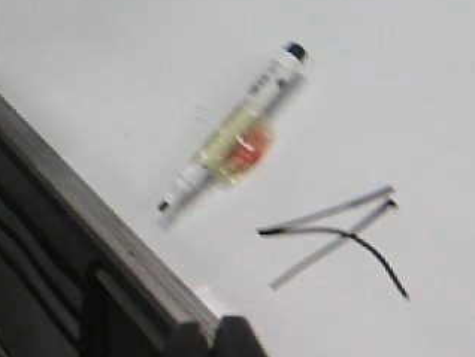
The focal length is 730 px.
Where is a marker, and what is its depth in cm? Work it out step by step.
Position in the image: (232, 148)
Opposite edges: (223, 123), (261, 154)
Span in pixels = √((261 − 223)² + (154 − 123)²) = 49 px
Physical span ≈ 3.0 cm
Distance = focal length × physical span / span in pixels = 730 × 3.0 / 49 = 44.7 cm
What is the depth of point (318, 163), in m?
0.420
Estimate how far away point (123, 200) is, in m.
0.481
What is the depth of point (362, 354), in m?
0.368
